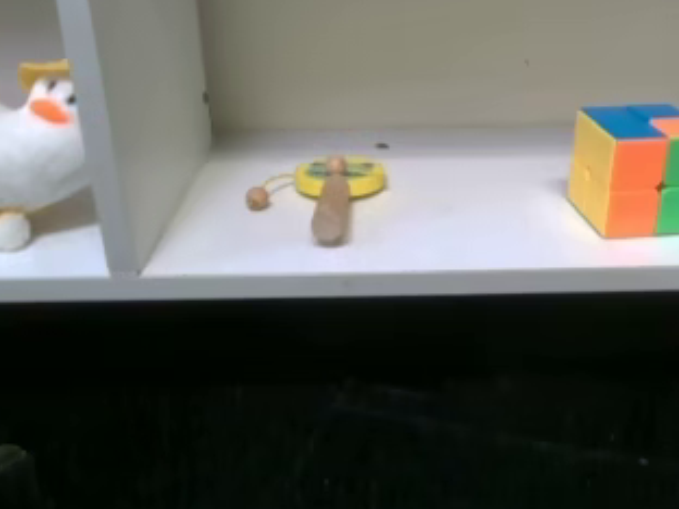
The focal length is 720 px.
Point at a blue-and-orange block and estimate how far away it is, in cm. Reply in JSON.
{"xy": [647, 146], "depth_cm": 31.6}
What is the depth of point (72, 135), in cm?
31.9
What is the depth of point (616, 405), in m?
0.367
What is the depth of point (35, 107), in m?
0.322
